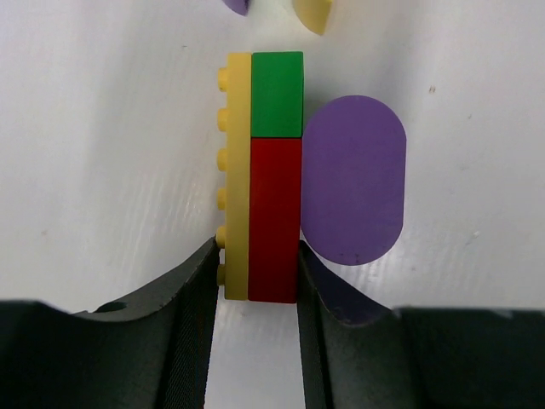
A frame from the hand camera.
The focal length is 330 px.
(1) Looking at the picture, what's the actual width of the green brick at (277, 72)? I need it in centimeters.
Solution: 2 centimeters
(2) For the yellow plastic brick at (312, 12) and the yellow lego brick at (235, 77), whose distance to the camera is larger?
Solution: the yellow plastic brick
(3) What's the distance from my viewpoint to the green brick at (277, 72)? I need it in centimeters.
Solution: 13 centimeters
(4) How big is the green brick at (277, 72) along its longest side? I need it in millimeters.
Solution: 32 millimeters
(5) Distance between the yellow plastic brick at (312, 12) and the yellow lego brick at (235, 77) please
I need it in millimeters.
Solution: 53 millimeters
